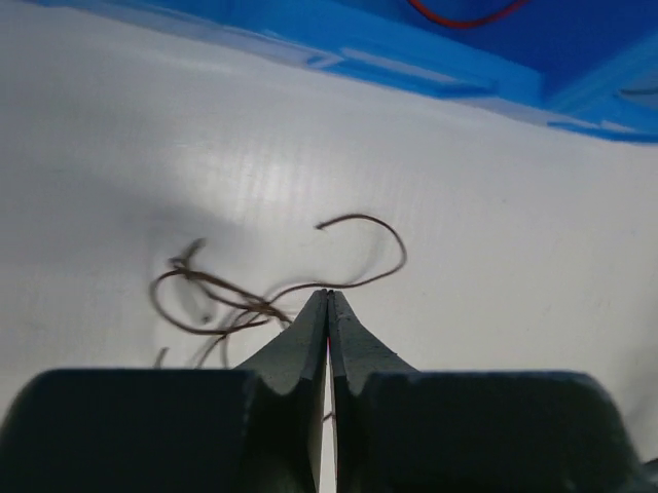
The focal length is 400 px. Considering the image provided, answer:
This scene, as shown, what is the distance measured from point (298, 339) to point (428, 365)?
0.687 feet

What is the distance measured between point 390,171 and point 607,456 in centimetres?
20.0

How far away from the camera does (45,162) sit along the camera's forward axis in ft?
0.485

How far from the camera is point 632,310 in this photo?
403mm

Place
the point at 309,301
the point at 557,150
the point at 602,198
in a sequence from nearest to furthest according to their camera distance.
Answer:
the point at 309,301
the point at 557,150
the point at 602,198

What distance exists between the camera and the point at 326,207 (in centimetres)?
20.7

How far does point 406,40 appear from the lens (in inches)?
5.33

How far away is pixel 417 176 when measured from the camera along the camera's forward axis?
22.8 cm

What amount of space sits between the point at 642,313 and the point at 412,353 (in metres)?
0.311

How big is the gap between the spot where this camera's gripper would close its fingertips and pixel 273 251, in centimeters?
6.1

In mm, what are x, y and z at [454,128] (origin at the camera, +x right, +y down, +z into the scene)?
(73, -74, 230)

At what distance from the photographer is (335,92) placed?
191 mm

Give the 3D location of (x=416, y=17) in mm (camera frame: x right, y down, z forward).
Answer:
(42, -114, 188)

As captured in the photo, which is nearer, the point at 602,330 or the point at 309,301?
the point at 309,301

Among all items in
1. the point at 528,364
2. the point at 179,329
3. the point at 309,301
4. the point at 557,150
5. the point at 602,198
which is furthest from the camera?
the point at 528,364

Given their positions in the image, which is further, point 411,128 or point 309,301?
point 411,128

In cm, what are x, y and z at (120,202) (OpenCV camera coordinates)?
(-8.5, -2.2, 16.3)

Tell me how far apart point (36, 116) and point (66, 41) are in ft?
0.094

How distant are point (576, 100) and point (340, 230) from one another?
0.123 meters

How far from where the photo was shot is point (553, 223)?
298 mm

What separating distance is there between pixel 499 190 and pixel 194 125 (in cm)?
19.3

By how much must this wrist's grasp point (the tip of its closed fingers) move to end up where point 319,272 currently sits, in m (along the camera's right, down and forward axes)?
(-0.003, -0.009, 0.068)

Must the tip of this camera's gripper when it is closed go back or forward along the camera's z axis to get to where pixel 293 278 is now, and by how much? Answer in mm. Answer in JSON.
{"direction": "forward", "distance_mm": 61}

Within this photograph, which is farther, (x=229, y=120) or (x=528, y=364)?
(x=528, y=364)

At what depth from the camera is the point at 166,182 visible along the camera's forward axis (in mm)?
169

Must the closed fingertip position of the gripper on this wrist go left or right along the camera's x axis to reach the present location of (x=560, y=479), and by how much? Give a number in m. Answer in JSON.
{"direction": "right", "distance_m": 0.018}

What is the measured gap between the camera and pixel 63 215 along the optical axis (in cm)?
15.5
